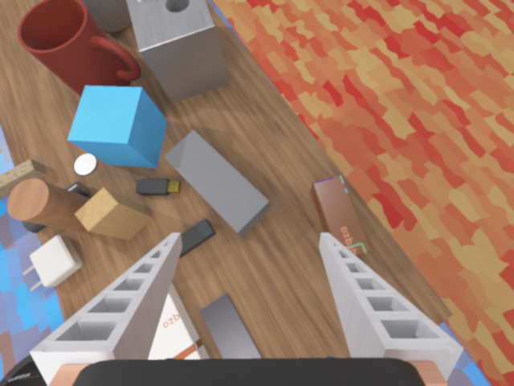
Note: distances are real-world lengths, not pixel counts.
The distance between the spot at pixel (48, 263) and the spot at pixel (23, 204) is 80 mm.
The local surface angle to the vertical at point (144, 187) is 89 deg.
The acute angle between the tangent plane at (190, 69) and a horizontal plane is 90 deg.
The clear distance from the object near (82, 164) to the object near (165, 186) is 60 mm.
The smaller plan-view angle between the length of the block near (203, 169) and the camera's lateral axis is 45 deg.
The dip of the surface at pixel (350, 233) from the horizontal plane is 0 deg.
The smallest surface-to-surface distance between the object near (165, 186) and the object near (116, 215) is 9 mm.
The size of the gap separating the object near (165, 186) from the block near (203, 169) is 6 mm.
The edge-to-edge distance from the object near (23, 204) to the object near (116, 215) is 12 mm.
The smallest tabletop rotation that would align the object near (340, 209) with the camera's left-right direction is 75 deg.
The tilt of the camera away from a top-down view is 17 deg.
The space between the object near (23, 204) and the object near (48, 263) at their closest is 14 mm.
